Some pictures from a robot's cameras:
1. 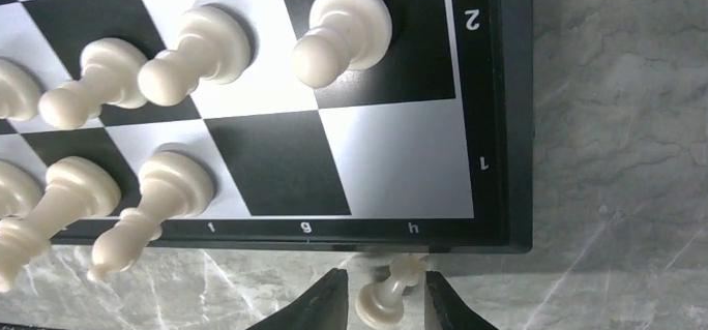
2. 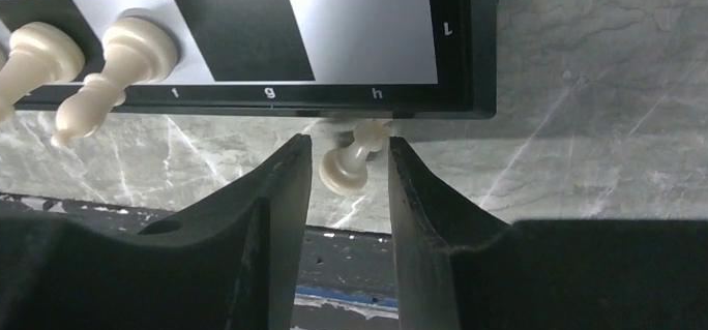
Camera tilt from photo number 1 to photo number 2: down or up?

down

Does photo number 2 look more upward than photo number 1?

no

